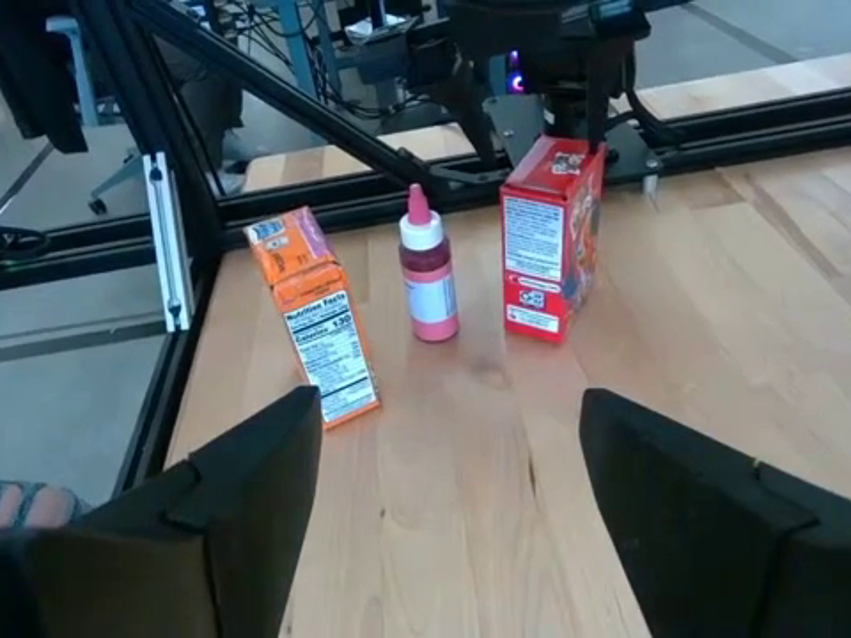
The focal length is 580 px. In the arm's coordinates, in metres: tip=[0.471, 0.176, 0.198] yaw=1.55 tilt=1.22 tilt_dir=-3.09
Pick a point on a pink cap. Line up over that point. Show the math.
Pink cap: at (419, 206)
Going straight down, the gripper lands: below the picture
Offset right in the picture ≈ -0.020 m
Offset up in the picture ≈ 0.248 m
Picture right, in the arm's axes = (cos(yaw), sin(yaw)) = (cos(1.55), sin(1.55)) = (0.021, 1.000)
Picture up, in the arm's axes = (-sin(yaw), cos(yaw)) = (-1.000, 0.021)
Move = offset right × picture right + offset up × picture up = -0.020 × (0.021, 1.000) + 0.248 × (-1.000, 0.021) = (-0.248, -0.015) m
Target = tip + move = (0.471, 0.176) + (-0.248, -0.015) = (0.223, 0.161) m
Length of the move = √((-0.248)² + (-0.015)²) = 0.248 m
Lined up before moving (within 0.02 m)? 0.248 ≥ 0.02, so no
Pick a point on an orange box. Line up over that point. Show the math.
Orange box: at (305, 277)
Going straight down, the gripper lands: below the picture
Offset right in the picture ≈ -0.080 m
Offset up in the picture ≈ 0.172 m
Picture right, in the arm's axes = (cos(yaw), sin(yaw)) = (cos(1.55), sin(1.55)) = (0.021, 1.000)
Picture up, in the arm's axes = (-sin(yaw), cos(yaw)) = (-1.000, 0.021)
Move = offset right × picture right + offset up × picture up = -0.080 × (0.021, 1.000) + 0.172 × (-1.000, 0.021) = (-0.174, -0.076) m
Target = tip + move = (0.471, 0.176) + (-0.174, -0.076) = (0.297, 0.100) m
Length of the move = √((-0.174)² + (-0.076)²) = 0.190 m
Lined up before moving (within 0.02 m)? 0.190 ≥ 0.02, so no
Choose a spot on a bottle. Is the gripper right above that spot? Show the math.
Bottle: at (424, 250)
Going straight down, the gripper lands: below the picture
Offset right in the picture ≈ -0.022 m
Offset up in the picture ≈ 0.238 m
Picture right, in the arm's axes = (cos(yaw), sin(yaw)) = (cos(1.55), sin(1.55)) = (0.021, 1.000)
Picture up, in the arm's axes = (-sin(yaw), cos(yaw)) = (-1.000, 0.021)
Move = offset right × picture right + offset up × picture up = -0.022 × (0.021, 1.000) + 0.238 × (-1.000, 0.021) = (-0.238, -0.017) m
Target = tip + move = (0.471, 0.176) + (-0.238, -0.017) = (0.233, 0.159) m
Length of the move = √((-0.238)² + (-0.017)²) = 0.239 m
Lined up (within 0.02 m)? 0.239 ≥ 0.02, so no
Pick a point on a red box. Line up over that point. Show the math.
Red box: at (554, 186)
Going straight down, the gripper lands: below the picture
Offset right in the picture ≈ 0.059 m
Offset up in the picture ≈ 0.226 m
Picture right, in the arm's axes = (cos(yaw), sin(yaw)) = (cos(1.55), sin(1.55)) = (0.021, 1.000)
Picture up, in the arm's axes = (-sin(yaw), cos(yaw)) = (-1.000, 0.021)
Move = offset right × picture right + offset up × picture up = 0.059 × (0.021, 1.000) + 0.226 × (-1.000, 0.021) = (-0.225, 0.064) m
Target = tip + move = (0.471, 0.176) + (-0.225, 0.064) = (0.246, 0.240) m
Length of the move = √((-0.225)² + 0.064²) = 0.234 m
Lined up before moving (within 0.02 m)? 0.234 ≥ 0.02, so no
